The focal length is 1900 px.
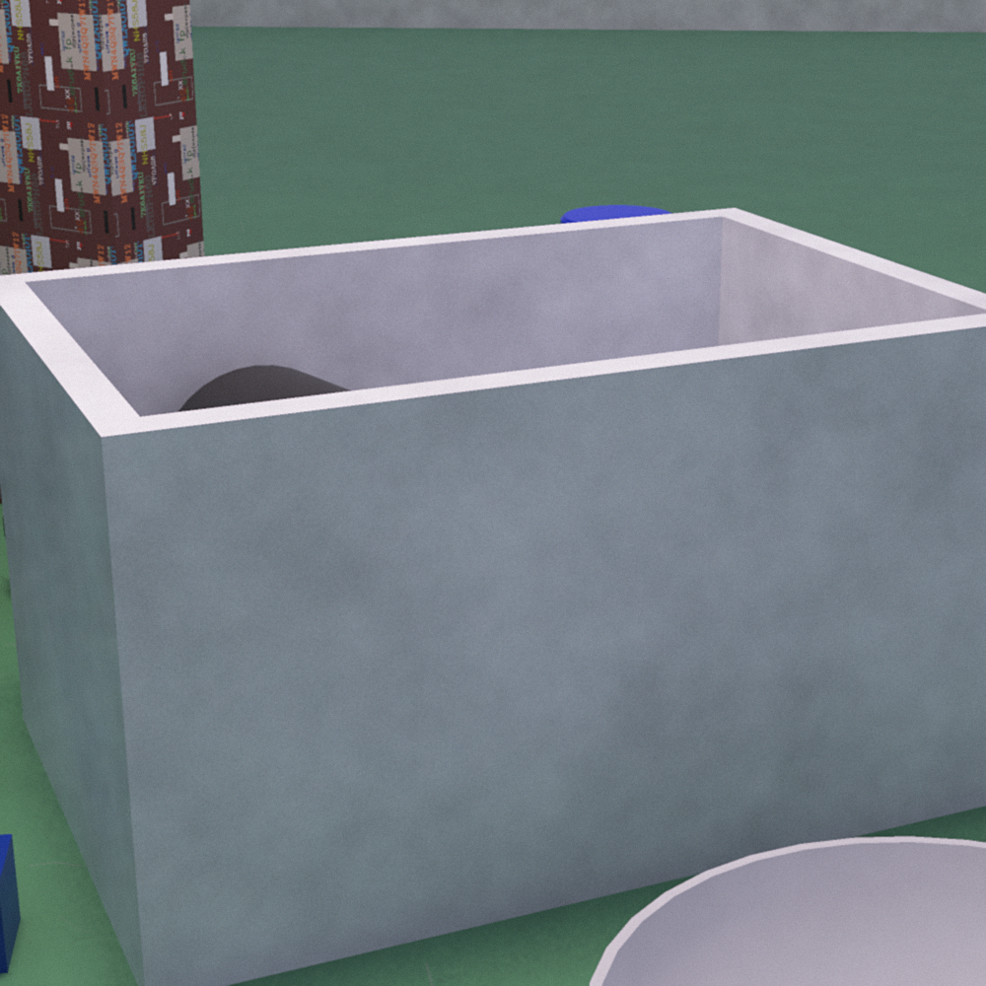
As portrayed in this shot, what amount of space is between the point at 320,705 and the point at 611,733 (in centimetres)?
9.6

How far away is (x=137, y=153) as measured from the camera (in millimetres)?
853

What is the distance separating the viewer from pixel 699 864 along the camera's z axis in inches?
23.90

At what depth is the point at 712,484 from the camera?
56.5 cm

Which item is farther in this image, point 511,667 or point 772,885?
point 511,667

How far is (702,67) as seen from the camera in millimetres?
2626

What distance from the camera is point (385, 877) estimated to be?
562 millimetres

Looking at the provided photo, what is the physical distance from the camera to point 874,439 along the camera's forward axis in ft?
1.913

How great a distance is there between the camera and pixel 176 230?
0.884 metres

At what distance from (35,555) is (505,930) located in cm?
19.7

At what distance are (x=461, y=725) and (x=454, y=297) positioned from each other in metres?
0.216

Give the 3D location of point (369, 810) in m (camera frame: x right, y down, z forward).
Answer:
(-0.036, 0.092, 0.552)

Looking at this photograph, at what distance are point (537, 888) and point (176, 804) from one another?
0.401 feet

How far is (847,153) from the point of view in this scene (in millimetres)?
1934

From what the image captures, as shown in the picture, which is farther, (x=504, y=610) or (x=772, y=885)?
(x=504, y=610)

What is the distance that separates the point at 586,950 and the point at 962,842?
0.389 feet

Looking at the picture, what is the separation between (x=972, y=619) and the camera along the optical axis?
0.621 meters

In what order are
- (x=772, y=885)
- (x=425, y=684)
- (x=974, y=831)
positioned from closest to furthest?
(x=772, y=885)
(x=425, y=684)
(x=974, y=831)

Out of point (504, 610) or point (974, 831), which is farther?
point (974, 831)

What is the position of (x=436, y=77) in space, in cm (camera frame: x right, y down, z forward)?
(-7.6, -55.6, 254.5)

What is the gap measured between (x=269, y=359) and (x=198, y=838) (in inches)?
8.66

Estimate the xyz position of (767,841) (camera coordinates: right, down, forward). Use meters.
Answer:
(0.089, 0.113, 0.615)

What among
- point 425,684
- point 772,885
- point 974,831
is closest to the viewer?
point 772,885
